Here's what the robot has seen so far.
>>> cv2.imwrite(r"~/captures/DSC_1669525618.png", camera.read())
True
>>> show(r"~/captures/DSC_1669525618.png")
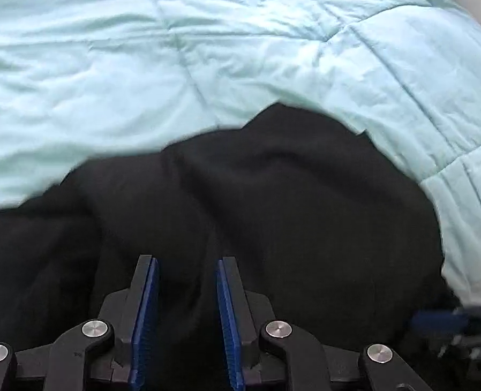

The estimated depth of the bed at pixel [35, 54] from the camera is thirty-six centimetres.
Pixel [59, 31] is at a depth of thirty-nine centimetres.
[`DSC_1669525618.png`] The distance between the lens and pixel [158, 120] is thirty-eight centimetres.
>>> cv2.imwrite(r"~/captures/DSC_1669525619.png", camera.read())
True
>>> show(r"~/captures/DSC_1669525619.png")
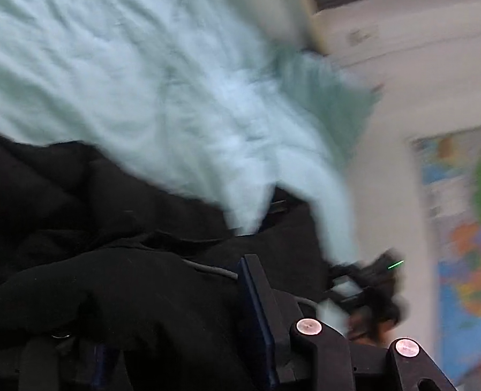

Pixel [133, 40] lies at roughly forty-three centimetres from the camera.
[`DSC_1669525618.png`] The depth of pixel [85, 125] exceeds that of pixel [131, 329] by twenty-seven centimetres.
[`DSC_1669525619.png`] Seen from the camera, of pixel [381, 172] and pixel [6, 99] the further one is pixel [381, 172].
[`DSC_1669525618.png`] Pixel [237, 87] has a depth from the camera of forty-five centimetres.
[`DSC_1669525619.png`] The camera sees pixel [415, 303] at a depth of one hundred one centimetres.
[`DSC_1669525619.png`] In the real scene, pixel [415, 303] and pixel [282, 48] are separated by ninety-seven centimetres, point to point.
